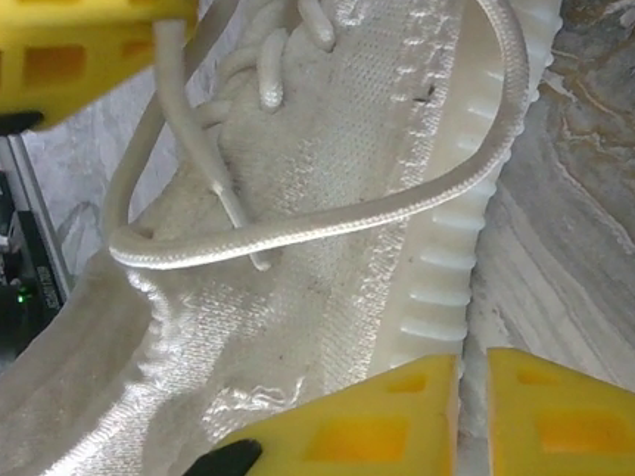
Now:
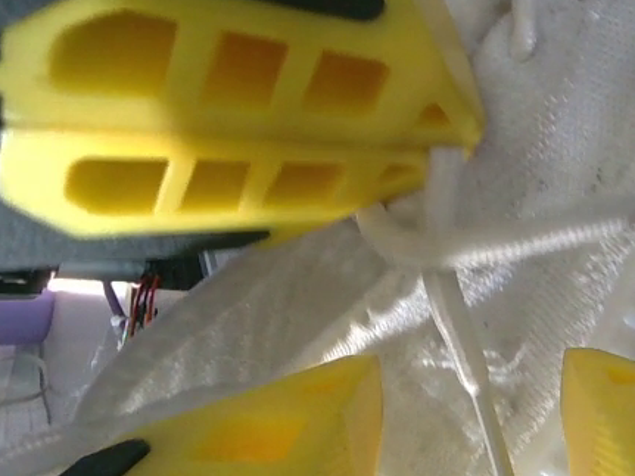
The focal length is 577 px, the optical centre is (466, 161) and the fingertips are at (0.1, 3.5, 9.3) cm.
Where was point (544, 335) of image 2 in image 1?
[337, 356]
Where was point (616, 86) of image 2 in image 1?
[367, 124]
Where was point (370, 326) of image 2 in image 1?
[147, 381]
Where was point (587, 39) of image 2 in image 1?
[337, 85]
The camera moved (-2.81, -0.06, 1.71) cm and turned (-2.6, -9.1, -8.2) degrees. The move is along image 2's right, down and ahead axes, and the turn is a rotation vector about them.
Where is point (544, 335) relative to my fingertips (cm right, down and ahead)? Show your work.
Same point in image 1: (337, 356)
Lens distortion: small
Corrected for the turn = (337, 356) rotated by (2.6, 9.1, 8.2) degrees = (408, 310)
Shift in x = 408 − 544 = -136 px
Pixels from centre = 408 − 466 = -58 px
Depth = (focal length × move right − pixels from centre × move ahead) / shift = (577 × (-2.81) − (-58) × 1.71) / (-136) = (-1621.37 − (-99.18)) / (-136) = -1522.19 / (-136) = 11.2 cm
Right of the camera = (x − centre x) × depth / focal length = (544 − 466) × 11.2 / 577 = 1.5 cm
Down from the camera = (y − centre y) × depth / focal length = (335 − 161) × 11.2 / 577 = 3.4 cm
From the fingertips = (right, down, depth) − fingertips = (1.5, 3.4, 11.2) − (0.1, 3.5, 9.3) = (1.4, -0.1, 1.9) cm
Would closing now pinch that exact spot? no
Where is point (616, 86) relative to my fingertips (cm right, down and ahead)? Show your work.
Same point in image 1: (367, 124)
Lens distortion: small
Corrected for the turn = (367, 124) rotated by (2.6, 9.1, 8.2) degrees = (467, 91)
Shift in x = 467 − 616 = -149 px
Pixels from centre = 467 − 466 = 1 px
Depth = (focal length × move right − pixels from centre × move ahead) / shift = (577 × (-2.81) − 1 × 1.71) / (-149) = (-1621.37 − 1.71) / (-149) = -1623.08 / (-149) = 10.9 cm
Right of the camera = (x − centre x) × depth / focal length = (616 − 466) × 10.9 / 577 = 2.8 cm
Down from the camera = (y − centre y) × depth / focal length = (86 − 161) × 10.9 / 577 = -1.4 cm
From the fingertips = (right, down, depth) − fingertips = (2.8, -1.4, 10.9) − (0.1, 3.5, 9.3) = (2.7, -4.9, 1.6) cm
Would closing now pinch that exact spot? no
